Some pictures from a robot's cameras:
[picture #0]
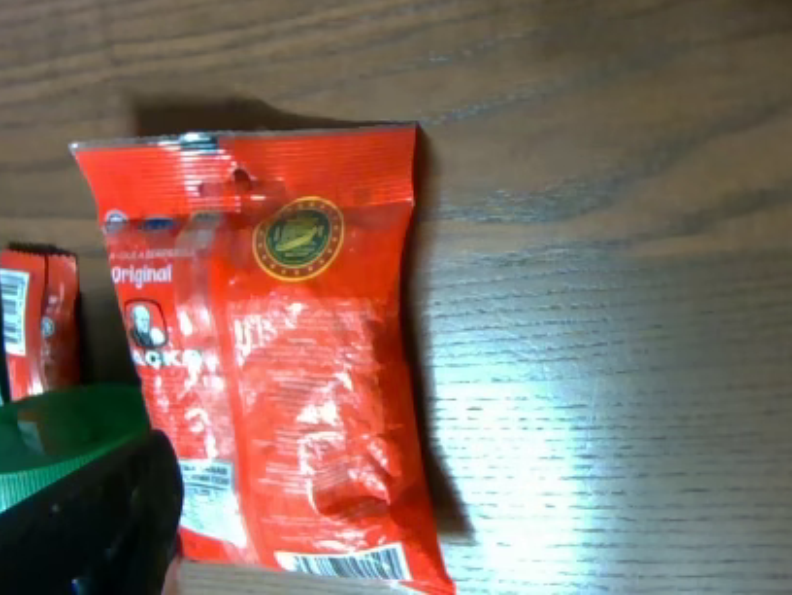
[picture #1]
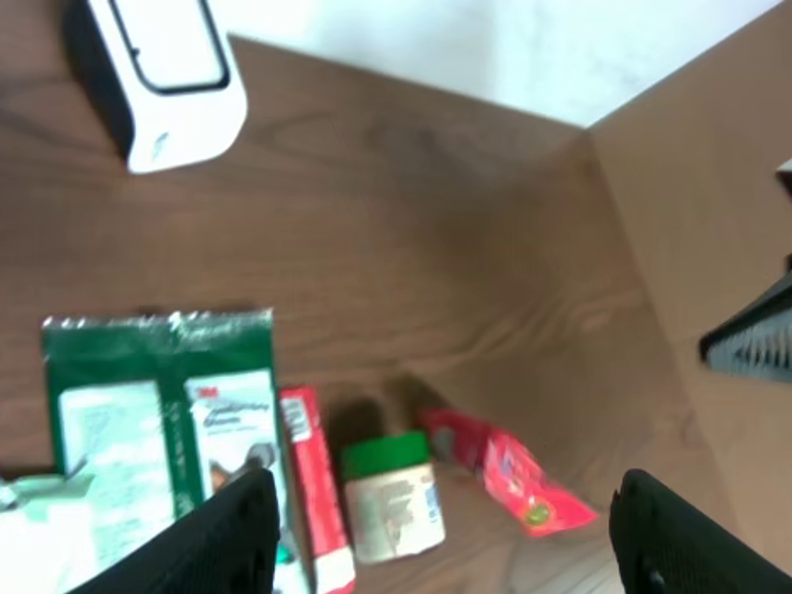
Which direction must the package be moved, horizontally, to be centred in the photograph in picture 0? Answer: Right.
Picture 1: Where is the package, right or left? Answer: Left.
